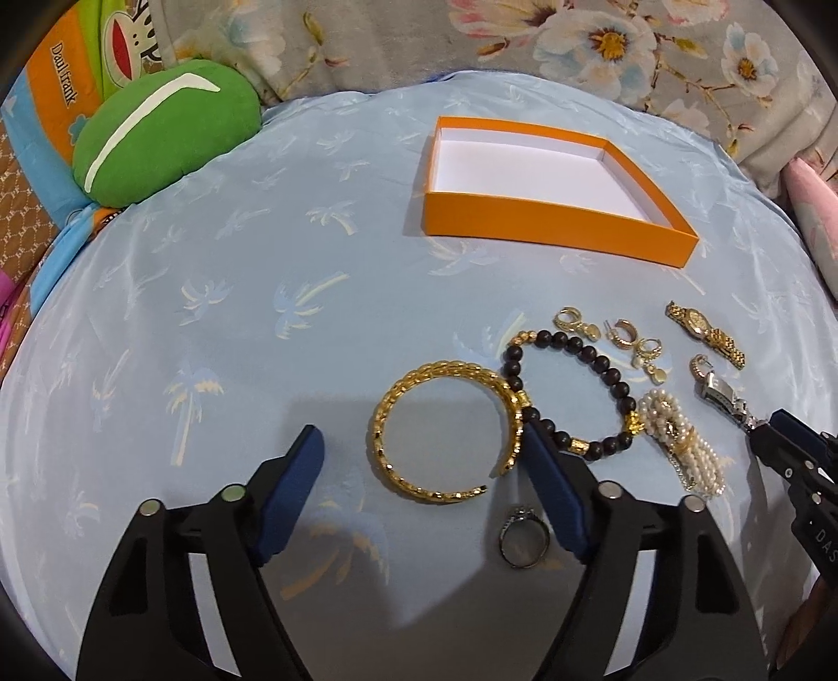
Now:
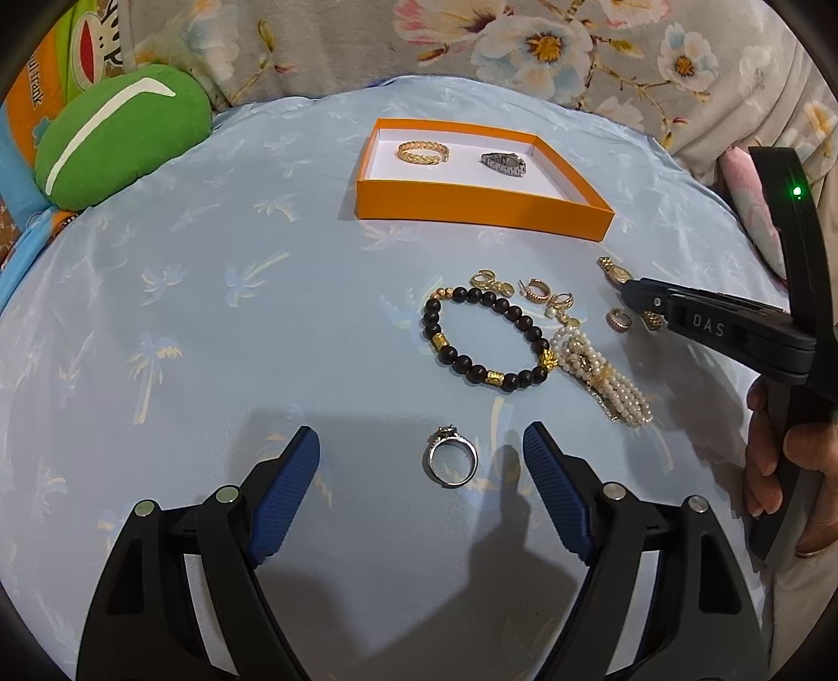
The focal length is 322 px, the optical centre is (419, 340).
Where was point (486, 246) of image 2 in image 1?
[568, 274]
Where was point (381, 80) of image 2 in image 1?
[439, 75]
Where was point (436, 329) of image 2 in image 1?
[517, 384]
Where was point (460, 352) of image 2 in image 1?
[543, 415]
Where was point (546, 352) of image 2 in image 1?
[632, 415]
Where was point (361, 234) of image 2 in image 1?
[429, 254]
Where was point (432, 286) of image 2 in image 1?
[513, 325]
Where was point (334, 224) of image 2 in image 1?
[398, 240]
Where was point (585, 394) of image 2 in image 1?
[665, 462]
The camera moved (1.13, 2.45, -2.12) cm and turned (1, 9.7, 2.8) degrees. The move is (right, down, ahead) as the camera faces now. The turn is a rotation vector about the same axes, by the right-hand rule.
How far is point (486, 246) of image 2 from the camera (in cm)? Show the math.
Same point in image 1: (568, 274)
Lens distortion: too large to triangulate
Depth ≈ 21.2 cm
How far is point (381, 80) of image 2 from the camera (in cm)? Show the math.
Same point in image 1: (439, 75)
Lens distortion: too large to triangulate
Depth ≈ 43.3 cm
